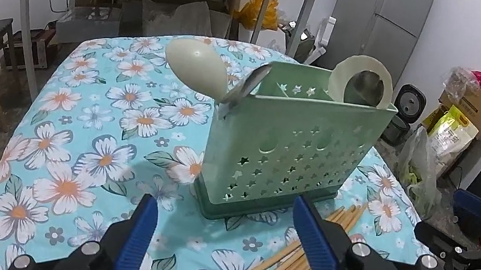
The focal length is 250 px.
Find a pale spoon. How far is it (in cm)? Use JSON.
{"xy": [198, 72], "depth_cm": 18.7}
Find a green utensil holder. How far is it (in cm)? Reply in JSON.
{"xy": [288, 145], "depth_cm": 20.0}
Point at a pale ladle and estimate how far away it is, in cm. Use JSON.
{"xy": [361, 84], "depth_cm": 19.5}
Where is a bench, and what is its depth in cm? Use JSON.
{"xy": [67, 149], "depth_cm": 25.0}
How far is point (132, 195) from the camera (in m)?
0.234
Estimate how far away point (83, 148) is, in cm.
26.0
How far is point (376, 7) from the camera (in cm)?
147.0
